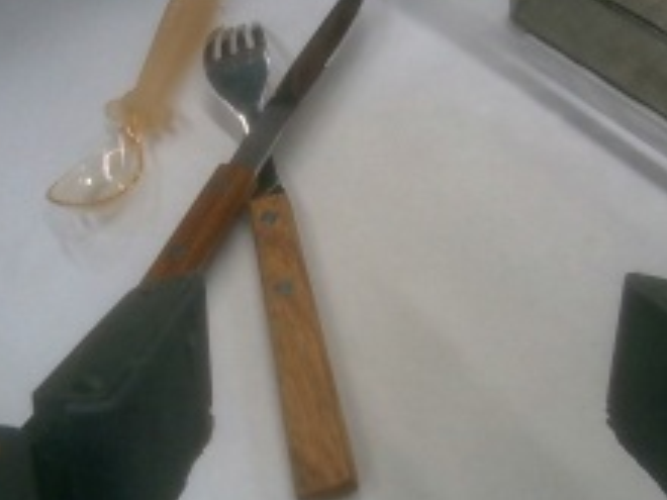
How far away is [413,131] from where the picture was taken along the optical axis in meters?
0.24

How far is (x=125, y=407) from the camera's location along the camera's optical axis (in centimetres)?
6.9

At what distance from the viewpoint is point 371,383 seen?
18.7cm

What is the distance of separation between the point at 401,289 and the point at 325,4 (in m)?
0.14

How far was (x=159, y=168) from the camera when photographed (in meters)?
0.24

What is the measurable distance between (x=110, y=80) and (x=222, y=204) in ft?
0.33

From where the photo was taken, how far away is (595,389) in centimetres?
17.7

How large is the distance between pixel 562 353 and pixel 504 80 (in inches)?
4.38

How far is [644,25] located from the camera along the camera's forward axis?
0.21 metres

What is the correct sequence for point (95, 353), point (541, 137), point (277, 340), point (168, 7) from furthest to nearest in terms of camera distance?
point (168, 7)
point (541, 137)
point (277, 340)
point (95, 353)

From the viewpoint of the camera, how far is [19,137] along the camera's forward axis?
0.26 metres

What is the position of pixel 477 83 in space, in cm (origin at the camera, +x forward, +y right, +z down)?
(24.7, 5.4, -6.2)

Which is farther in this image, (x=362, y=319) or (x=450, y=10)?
(x=450, y=10)

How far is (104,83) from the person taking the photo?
0.27 metres

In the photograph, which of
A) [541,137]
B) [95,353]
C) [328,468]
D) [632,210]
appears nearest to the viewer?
[95,353]

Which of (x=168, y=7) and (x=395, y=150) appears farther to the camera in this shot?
(x=168, y=7)

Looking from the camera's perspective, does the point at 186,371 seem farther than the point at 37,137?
No

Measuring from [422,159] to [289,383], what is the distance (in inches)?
3.75

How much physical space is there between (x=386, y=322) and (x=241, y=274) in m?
0.05

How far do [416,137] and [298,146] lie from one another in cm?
4.3

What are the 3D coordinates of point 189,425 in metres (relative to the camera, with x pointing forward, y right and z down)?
(0.091, -0.020, 0.024)

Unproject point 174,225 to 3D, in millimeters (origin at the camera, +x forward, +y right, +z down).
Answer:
(228, -54, -8)

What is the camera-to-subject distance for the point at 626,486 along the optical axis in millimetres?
163
